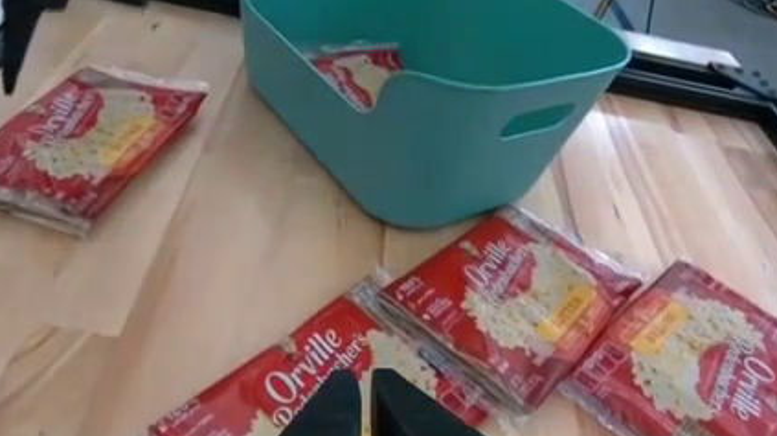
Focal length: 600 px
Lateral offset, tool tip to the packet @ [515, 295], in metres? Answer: Right 0.111 metres
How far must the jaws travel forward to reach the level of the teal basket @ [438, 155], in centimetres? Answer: Approximately 26.6 centimetres
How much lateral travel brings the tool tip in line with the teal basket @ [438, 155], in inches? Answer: Right 2.5 inches
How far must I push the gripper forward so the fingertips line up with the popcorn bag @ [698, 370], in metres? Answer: Approximately 0.205 metres
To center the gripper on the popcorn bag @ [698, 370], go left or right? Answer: Right
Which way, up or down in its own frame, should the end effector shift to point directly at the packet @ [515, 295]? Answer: Down
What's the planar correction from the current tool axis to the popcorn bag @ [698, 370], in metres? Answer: Right 0.211 metres / down 0.106 metres
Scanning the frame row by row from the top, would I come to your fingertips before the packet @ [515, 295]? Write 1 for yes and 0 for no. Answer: 0
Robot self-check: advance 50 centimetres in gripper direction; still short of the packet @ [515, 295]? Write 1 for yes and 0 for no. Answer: 0
